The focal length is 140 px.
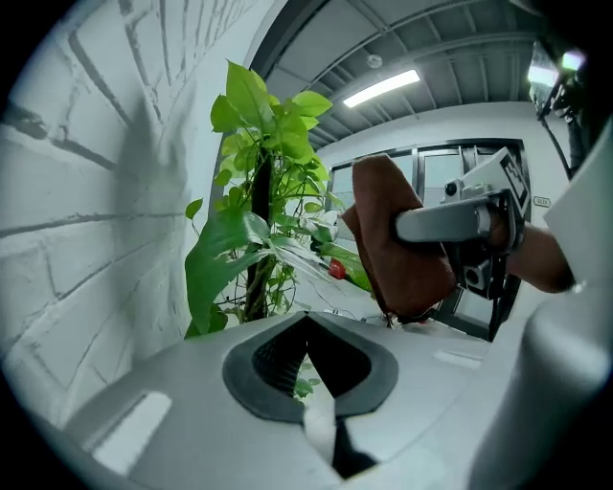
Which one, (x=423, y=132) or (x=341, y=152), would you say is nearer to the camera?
(x=423, y=132)

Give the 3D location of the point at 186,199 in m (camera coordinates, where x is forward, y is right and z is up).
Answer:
(0.538, -0.555, 0.198)

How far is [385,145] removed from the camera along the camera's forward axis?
2.363 meters

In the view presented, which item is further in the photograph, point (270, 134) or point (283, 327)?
point (270, 134)

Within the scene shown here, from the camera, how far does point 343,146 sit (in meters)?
3.263

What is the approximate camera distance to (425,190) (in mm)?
1900

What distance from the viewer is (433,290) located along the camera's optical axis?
3.93 inches

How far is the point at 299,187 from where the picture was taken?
55.6cm

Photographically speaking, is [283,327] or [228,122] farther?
[228,122]

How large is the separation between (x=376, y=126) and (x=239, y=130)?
11.000 feet

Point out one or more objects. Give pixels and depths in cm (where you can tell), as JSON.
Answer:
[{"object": "cloth", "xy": [393, 253], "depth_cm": 10.8}, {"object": "plant", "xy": [254, 220]}]

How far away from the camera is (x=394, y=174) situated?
0.331 ft

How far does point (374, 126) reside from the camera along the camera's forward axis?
8.217 ft

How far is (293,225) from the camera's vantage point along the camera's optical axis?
39.1 centimetres

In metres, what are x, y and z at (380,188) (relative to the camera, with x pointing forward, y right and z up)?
(0.102, 0.057, 0.042)

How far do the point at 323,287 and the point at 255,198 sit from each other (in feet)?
7.473

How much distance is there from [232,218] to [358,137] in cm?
384.0

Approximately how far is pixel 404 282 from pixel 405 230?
0.044m
